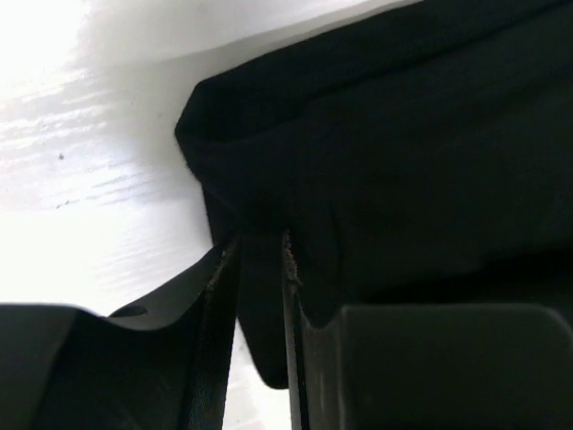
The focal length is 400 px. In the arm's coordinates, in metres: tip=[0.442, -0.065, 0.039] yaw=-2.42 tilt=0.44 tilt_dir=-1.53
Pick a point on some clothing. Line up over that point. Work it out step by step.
Clothing: at (440, 143)
Going straight down, the gripper lands at: (247, 202)
Error right in the picture ≈ 0.090 m
Error up in the picture ≈ 0.016 m
Picture right, in the arm's axes = (cos(yaw), sin(yaw)) = (cos(-2.42), sin(-2.42)) = (-0.751, -0.661)
Picture up, in the arm's axes = (-sin(yaw), cos(yaw)) = (0.661, -0.751)
Move = error right × picture right + error up × picture up = 0.090 × (-0.751, -0.661) + 0.016 × (0.661, -0.751) = (-0.057, -0.072) m
Goal = tip + move = (0.442, -0.065) + (-0.057, -0.072) = (0.385, -0.137) m
Length of the move = √((-0.057)² + (-0.072)²) = 0.092 m
Already lined up (within 0.02 m)? 0.092 ≥ 0.02, so no
